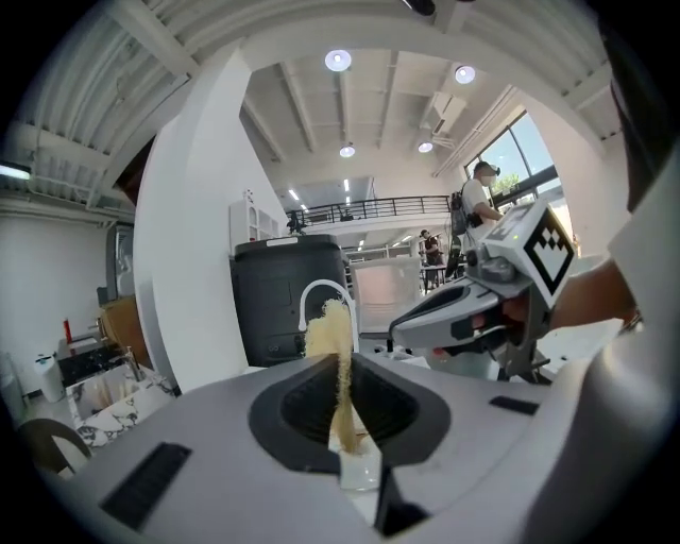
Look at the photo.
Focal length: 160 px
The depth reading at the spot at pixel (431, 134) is 3.7 m.
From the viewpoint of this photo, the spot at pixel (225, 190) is 1.7 m away.
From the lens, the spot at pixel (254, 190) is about 2.3 m away.
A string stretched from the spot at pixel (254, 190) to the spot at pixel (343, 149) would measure 4.0 m.
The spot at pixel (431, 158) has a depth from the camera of 5.0 m.
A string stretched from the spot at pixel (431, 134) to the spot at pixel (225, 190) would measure 5.8 m.
